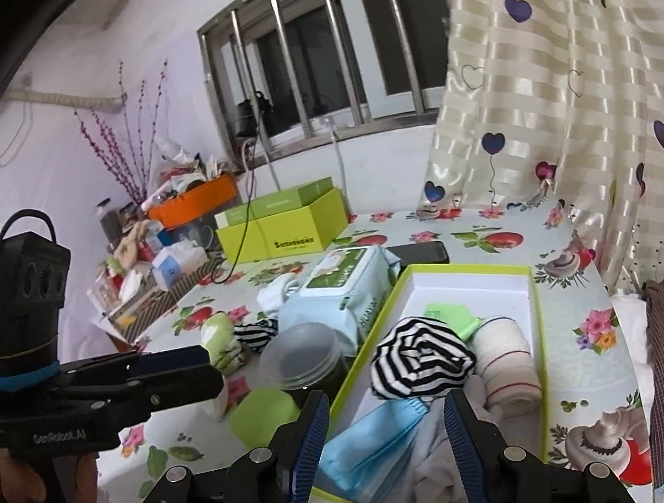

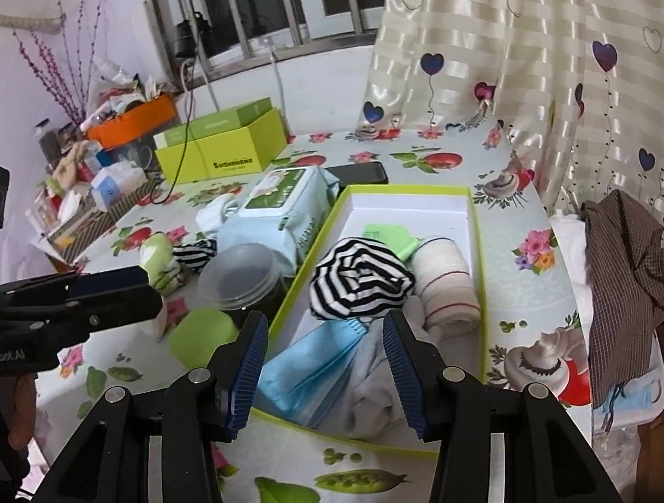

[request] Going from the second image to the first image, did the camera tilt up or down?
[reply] up
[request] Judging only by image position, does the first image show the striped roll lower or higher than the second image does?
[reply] lower
